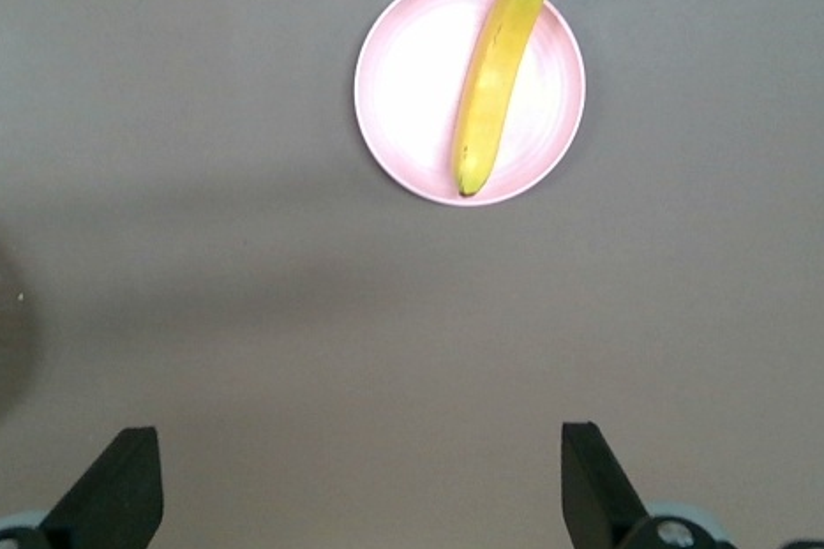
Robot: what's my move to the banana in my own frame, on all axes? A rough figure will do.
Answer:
Right 9cm, up 10cm, forward 41cm
